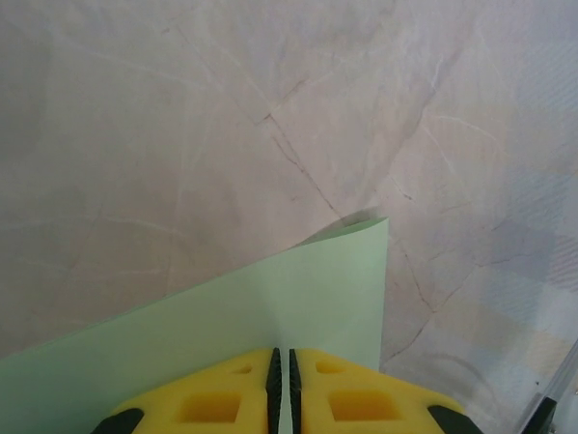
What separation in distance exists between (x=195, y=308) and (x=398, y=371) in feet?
0.333

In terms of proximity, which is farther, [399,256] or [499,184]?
[499,184]

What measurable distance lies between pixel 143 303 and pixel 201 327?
14 millimetres

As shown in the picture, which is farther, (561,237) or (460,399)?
(561,237)

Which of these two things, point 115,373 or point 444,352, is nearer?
point 115,373

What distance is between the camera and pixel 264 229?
0.264 feet

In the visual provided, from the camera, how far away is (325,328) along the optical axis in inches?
4.03

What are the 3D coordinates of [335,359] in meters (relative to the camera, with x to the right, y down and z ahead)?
(0.010, 0.030, 0.081)

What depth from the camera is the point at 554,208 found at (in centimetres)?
23.6

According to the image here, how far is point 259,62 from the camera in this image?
7.0cm

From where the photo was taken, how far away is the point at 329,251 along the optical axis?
3.75 inches

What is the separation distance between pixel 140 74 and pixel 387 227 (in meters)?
0.079

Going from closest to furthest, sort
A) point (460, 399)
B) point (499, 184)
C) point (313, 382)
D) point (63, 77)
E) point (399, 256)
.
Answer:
point (63, 77) → point (313, 382) → point (399, 256) → point (499, 184) → point (460, 399)

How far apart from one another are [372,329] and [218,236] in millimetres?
70

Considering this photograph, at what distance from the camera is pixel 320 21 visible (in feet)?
0.252

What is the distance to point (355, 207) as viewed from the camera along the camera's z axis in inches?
3.93

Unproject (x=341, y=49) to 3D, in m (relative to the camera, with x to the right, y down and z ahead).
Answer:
(0.011, -0.036, 0.083)

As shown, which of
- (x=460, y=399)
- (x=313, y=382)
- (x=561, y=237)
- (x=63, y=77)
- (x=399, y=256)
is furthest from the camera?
(x=561, y=237)

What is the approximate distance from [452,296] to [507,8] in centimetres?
10.8

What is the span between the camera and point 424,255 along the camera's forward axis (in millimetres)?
134

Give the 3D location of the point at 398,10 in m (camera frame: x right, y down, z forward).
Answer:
(0.026, -0.049, 0.092)

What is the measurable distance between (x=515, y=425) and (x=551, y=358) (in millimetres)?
81

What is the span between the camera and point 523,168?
17.9cm
